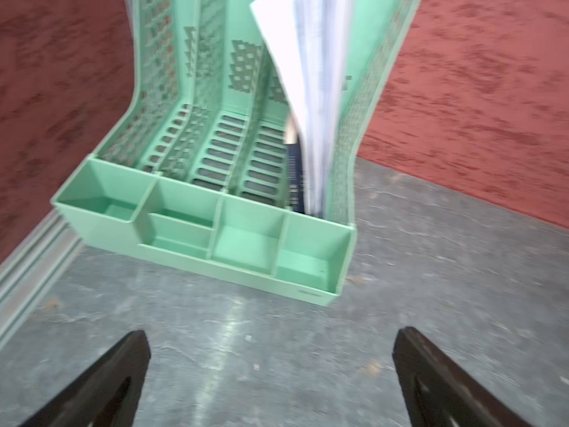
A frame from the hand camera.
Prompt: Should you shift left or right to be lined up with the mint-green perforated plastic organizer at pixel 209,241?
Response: left

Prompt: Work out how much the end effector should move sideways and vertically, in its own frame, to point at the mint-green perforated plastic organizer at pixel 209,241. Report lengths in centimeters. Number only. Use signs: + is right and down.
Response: [-7.9, 11.1]

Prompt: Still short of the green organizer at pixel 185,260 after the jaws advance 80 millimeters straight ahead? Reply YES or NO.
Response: YES

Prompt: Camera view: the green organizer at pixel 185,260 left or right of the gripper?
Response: left

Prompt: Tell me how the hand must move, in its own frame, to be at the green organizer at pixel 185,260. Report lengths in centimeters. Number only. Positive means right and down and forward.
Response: [-10.5, 12.0, 18.3]

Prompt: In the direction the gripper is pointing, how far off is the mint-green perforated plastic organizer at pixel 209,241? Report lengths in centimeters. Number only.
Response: 20.7

